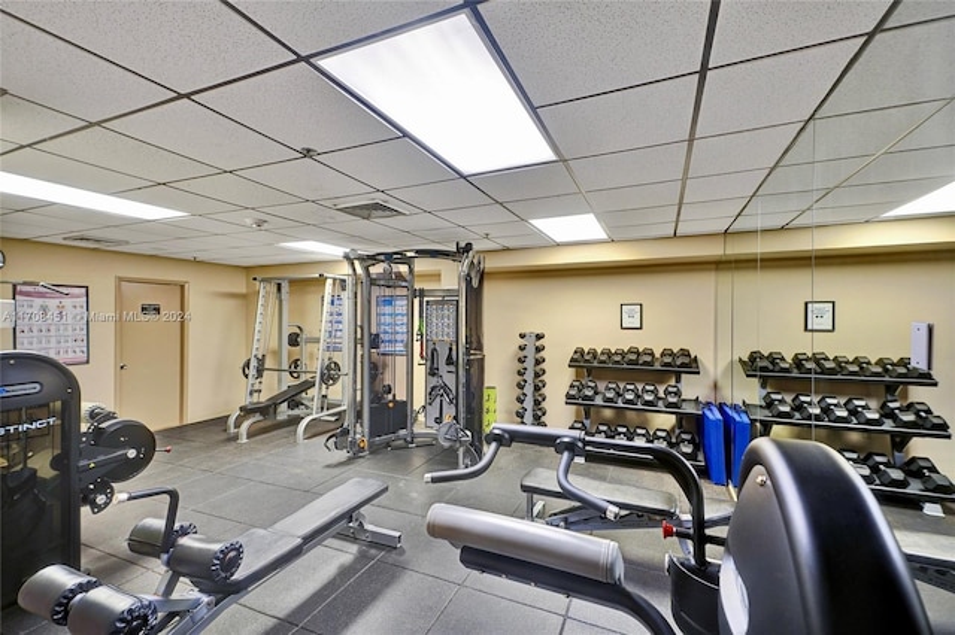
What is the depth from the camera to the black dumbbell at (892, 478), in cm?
294.9
